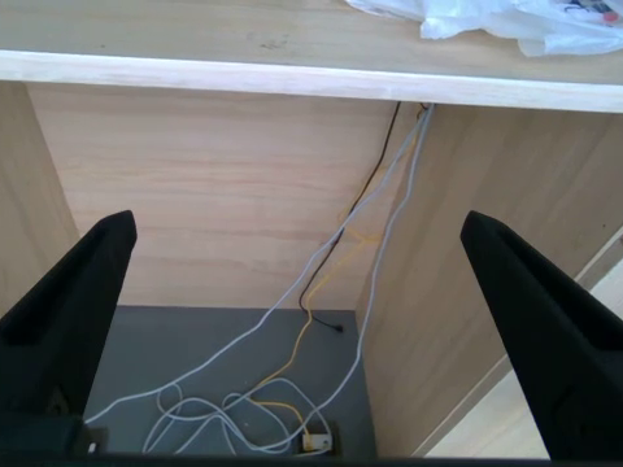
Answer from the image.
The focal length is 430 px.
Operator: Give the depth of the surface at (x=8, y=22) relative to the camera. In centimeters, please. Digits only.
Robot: 27.3
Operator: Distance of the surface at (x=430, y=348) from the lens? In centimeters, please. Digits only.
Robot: 80.1
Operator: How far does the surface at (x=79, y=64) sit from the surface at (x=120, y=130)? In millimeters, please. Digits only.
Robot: 603
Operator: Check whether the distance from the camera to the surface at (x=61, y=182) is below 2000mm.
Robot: Yes.
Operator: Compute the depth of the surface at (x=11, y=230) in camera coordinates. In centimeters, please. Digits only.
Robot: 71.9
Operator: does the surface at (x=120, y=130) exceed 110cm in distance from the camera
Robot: No.
